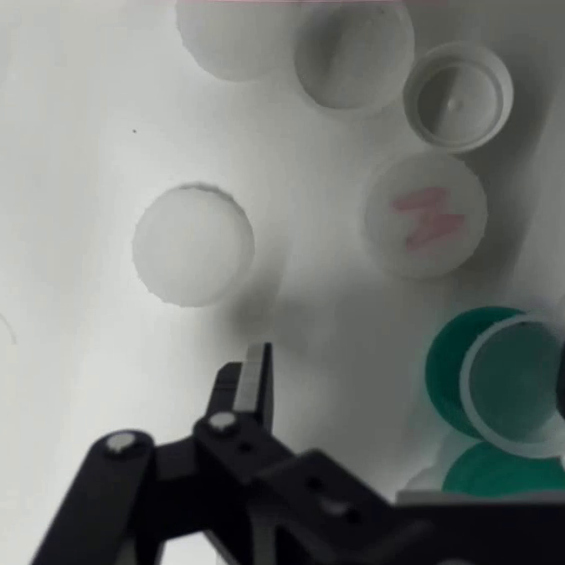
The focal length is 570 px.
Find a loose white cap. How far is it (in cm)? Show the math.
Location: (193, 245)
Edge pixels: (189, 184), (197, 306)
Apparent span = √((197 - 189)² + (306 - 184)²) = 122 px
Actual span ≈ 4.1 cm
Depth = focal length × actual span / apparent span = 570 × 4.1 / 122 = 19.2 cm
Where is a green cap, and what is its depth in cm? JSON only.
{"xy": [448, 369], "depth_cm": 17.8}
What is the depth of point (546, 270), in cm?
17.8
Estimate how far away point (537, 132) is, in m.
0.176
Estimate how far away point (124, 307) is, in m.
0.202
